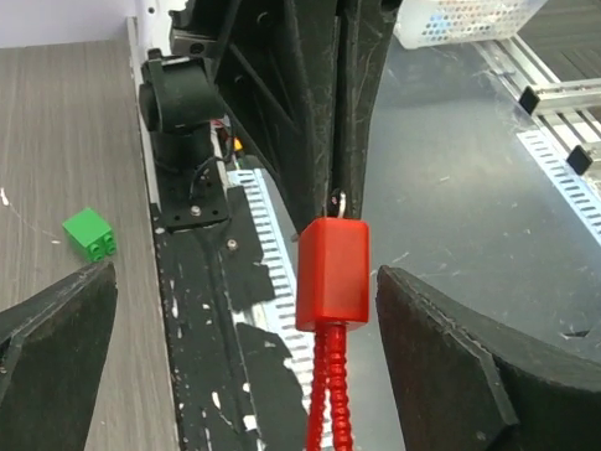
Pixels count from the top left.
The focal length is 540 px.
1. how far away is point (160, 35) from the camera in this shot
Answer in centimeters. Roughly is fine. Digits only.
47
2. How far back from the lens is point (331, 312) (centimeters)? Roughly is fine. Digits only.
15
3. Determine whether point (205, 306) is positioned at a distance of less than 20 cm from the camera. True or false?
false
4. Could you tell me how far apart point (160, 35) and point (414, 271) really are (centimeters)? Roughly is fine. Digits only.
34
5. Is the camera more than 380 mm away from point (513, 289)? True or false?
true
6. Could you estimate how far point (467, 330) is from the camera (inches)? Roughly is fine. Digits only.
4
